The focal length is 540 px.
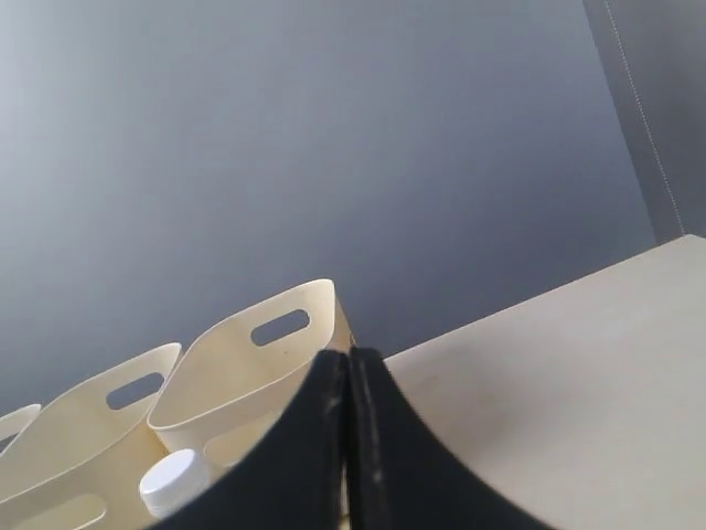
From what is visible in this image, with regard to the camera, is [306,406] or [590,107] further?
[590,107]

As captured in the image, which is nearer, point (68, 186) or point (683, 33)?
point (683, 33)

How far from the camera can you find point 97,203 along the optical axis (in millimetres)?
912

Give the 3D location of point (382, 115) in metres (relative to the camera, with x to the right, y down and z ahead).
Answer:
(0.050, -0.204, 0.880)

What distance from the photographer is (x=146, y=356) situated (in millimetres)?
672

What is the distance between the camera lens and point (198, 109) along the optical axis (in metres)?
0.872

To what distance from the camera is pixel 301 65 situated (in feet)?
2.806

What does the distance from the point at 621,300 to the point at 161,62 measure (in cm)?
72.9

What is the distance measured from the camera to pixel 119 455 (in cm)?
45.2

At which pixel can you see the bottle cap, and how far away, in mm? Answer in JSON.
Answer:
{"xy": [174, 481], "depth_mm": 330}

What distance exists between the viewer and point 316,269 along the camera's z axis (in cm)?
94.8

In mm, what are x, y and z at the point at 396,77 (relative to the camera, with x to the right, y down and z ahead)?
(72, -259, 864)

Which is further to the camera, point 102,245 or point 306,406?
point 102,245

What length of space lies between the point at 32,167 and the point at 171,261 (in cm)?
26.5

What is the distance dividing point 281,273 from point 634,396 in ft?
2.007

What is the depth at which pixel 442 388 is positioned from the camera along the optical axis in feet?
1.950

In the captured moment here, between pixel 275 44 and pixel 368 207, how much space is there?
296mm

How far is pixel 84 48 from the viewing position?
2.774 ft
